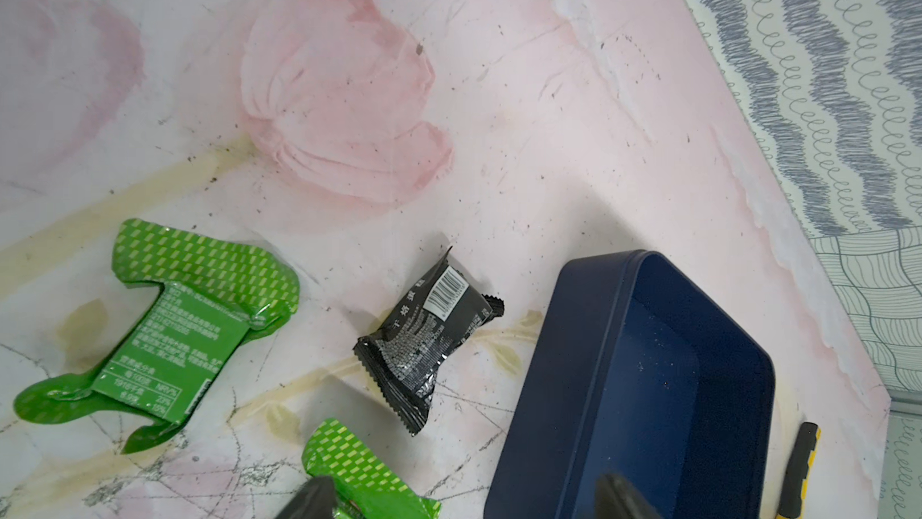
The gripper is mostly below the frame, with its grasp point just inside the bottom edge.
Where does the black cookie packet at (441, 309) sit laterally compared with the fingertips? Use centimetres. Approximately 1.2 cm to the left.
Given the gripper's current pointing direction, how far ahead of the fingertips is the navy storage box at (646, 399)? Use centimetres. 17.0 cm along the approach axis.
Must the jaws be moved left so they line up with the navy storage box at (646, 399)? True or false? False.
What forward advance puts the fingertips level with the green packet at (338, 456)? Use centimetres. Roughly 5.3 cm ahead of the tips.
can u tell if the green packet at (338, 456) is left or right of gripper That's left.
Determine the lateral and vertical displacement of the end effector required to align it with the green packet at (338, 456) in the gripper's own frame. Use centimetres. Aligning the claw with the green packet at (338, 456) in the gripper's own frame takes 5.5 cm to the left and 5.0 cm down.
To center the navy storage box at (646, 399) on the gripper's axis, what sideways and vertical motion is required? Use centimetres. Go 14.3 cm to the right and 12.8 cm down.
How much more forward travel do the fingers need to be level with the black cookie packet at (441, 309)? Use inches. About 4.0 in, forward only.
